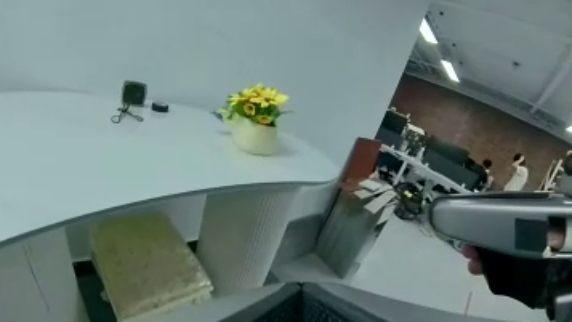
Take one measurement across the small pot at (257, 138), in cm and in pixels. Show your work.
Actual size ≈ 10.8 cm
Edges: (233, 136), (276, 136)
Apparent size = 276 - 233 = 43 px
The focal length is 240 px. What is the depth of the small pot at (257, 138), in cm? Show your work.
Distance = focal length · actual size / apparent size = 240 · 10.8 / 43 = 60.3 cm
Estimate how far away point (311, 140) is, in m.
1.37
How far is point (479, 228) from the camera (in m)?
0.12
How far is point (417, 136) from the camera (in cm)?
366.2
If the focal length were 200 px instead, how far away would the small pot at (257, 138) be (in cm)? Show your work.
Distance = focal length · actual size / apparent size = 200 · 10.8 / 43 = 50.2 cm
